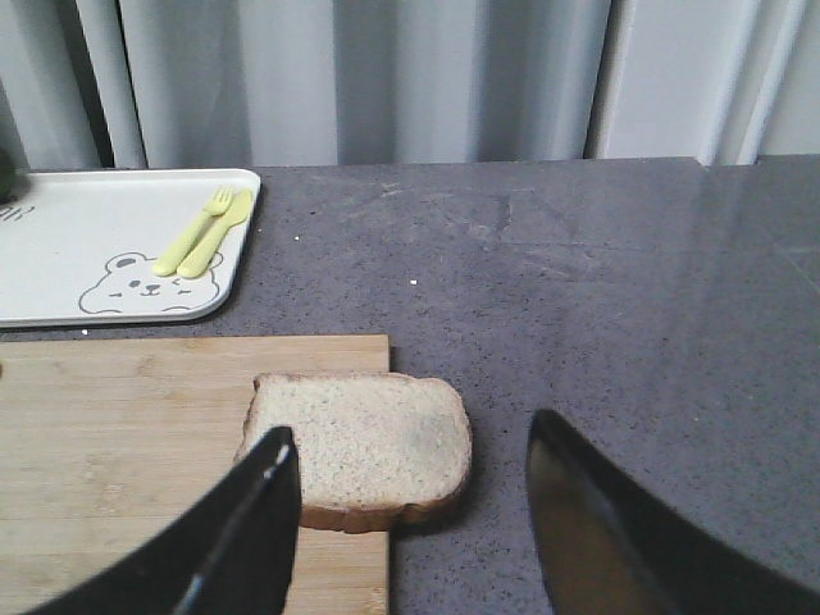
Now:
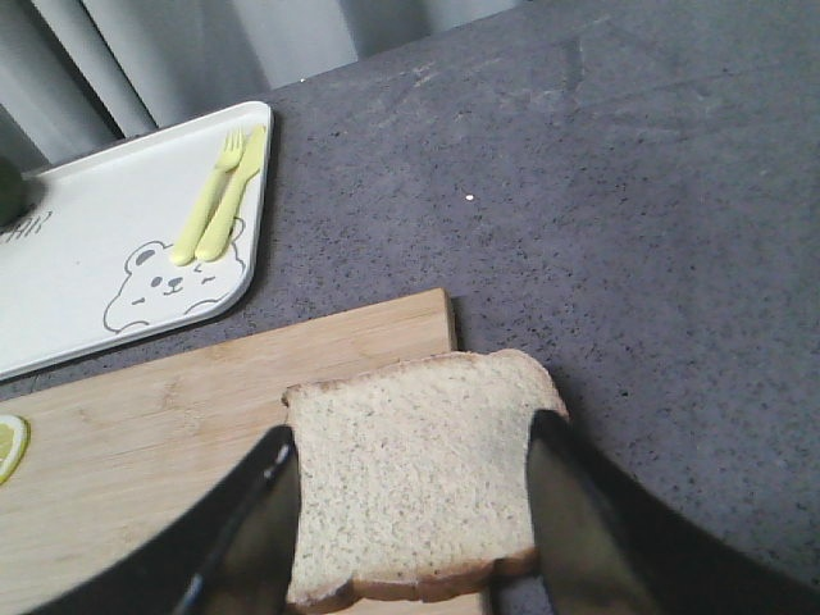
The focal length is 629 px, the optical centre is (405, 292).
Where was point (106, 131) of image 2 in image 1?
[96, 157]
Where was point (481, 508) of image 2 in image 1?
[400, 472]
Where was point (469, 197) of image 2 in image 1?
[413, 282]
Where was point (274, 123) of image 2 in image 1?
[260, 191]
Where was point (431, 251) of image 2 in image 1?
[378, 312]
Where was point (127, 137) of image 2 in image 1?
[118, 167]
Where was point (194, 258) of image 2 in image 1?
[174, 273]
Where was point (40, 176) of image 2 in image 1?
[29, 175]
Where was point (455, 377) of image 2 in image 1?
[393, 389]
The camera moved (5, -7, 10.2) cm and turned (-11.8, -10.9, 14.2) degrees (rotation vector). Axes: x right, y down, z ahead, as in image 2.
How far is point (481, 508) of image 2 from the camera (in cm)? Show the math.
Match in image 1: (400, 472)
Lens distortion: small
Corrected for the turn = (400, 472) rotated by (11.8, 10.9, -14.2) degrees = (546, 322)
Disparity in y = 322 - 508 = -186 px
Pixels from centre = 322 - 292 = 30 px
Depth = (focal length · move down - pixels from centre · move ahead) / disparity = (629 · (-7) - 30 · 10.2) / (-186) = (-4403 - 306) / (-186) = -4709 / (-186) = 25.3 cm
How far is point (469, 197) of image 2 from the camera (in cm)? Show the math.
Match in image 1: (413, 282)
Lens distortion: small
Corrected for the turn = (413, 282) rotated by (11.8, 10.9, -14.2) degrees = (516, 132)
Disparity in y = 132 - 197 = -65 px
Pixels from centre = 132 - 292 = -160 px
Depth = (focal length · move down - pixels from centre · move ahead) / disparity = (629 · (-7) - (-160) · 10.2) / (-65) = (-4403 - (-1632)) / (-65) = -2771 / (-65) = 42.6 cm
